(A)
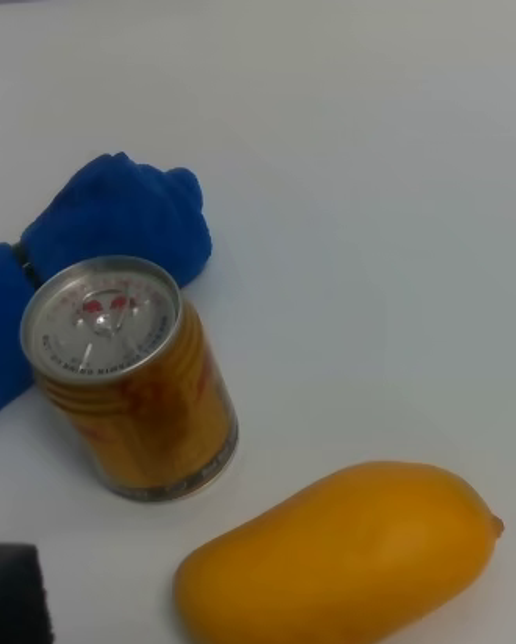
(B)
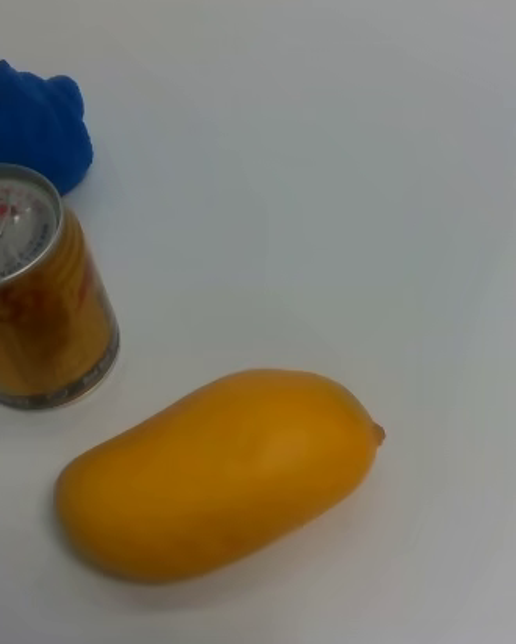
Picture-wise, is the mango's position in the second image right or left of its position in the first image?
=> Left
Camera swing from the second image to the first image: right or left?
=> Left
